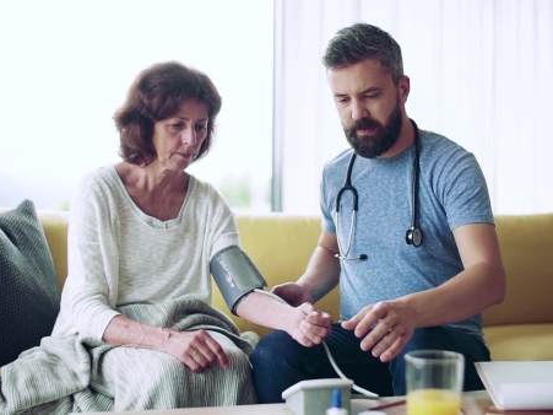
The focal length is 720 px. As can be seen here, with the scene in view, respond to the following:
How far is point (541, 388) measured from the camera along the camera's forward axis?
1.27m

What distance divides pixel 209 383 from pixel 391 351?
1.64 feet

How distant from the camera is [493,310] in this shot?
273 centimetres

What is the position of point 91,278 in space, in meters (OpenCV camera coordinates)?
(-0.48, 0.18, 1.88)

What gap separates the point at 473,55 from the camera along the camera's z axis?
370cm

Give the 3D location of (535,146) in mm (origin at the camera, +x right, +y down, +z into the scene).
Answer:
(1355, -318, 3759)

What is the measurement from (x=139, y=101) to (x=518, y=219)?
1.62 metres

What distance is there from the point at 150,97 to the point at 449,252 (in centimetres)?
91

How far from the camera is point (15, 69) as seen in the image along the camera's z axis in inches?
130

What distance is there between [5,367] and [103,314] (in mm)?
284

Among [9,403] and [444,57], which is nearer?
[9,403]

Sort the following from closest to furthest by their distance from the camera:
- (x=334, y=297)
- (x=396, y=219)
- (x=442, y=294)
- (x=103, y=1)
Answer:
(x=442, y=294), (x=396, y=219), (x=334, y=297), (x=103, y=1)

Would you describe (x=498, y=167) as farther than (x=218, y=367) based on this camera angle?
Yes

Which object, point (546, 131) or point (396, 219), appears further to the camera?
point (546, 131)

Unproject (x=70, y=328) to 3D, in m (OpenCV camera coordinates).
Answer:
(-0.55, 0.32, 1.95)

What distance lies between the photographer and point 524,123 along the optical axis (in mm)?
3764

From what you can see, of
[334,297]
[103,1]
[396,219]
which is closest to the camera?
[396,219]

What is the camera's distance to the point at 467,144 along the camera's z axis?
3701mm

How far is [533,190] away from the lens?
376 centimetres

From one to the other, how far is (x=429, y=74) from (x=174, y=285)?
2.16 metres

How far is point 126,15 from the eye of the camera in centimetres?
344

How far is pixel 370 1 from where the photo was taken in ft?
11.8

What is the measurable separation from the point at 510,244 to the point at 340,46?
127cm
